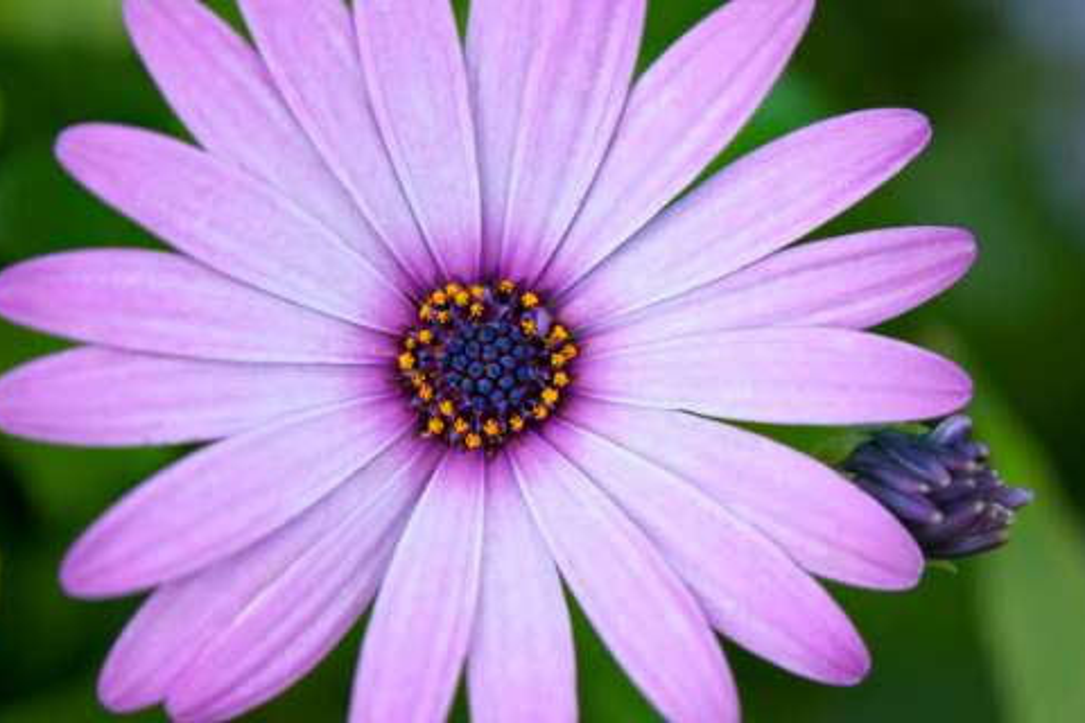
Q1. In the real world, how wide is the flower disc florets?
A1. 11 millimetres.

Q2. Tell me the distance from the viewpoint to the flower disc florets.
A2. 147 millimetres.

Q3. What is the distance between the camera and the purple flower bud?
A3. 134 millimetres.

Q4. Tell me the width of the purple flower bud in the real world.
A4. 8 millimetres.

